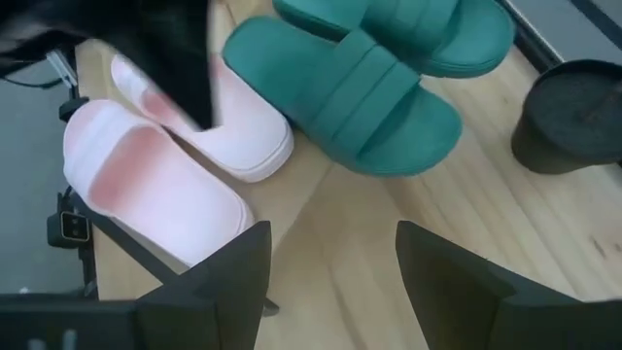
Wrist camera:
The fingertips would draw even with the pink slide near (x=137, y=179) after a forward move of 186 mm.
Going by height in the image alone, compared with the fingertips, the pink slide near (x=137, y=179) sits higher.
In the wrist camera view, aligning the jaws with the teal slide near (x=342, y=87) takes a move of 18 mm to the right and 33 mm up.
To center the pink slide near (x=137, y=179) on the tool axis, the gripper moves 175 mm to the left and 52 mm down.
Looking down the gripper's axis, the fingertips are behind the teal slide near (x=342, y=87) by 181 mm.
